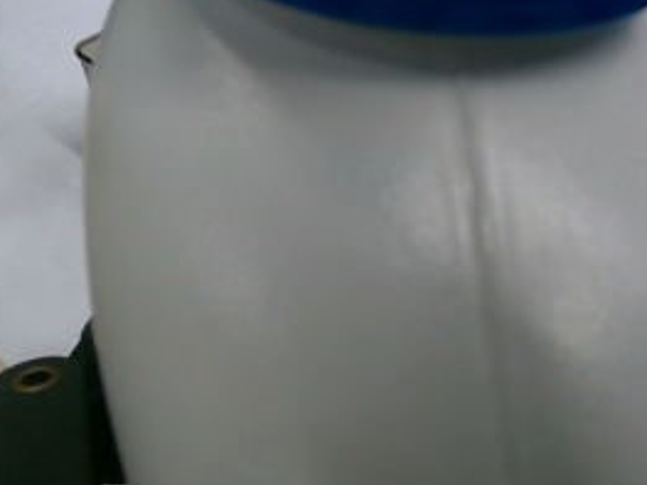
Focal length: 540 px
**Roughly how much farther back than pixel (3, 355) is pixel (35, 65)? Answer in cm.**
~15.3 cm

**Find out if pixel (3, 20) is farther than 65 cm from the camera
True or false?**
False

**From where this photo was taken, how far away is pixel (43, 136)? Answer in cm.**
~37.5 cm

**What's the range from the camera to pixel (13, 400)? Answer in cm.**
~6.6 cm

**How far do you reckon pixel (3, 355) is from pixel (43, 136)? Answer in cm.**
~17.5 cm

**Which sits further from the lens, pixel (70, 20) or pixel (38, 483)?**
Pixel (70, 20)

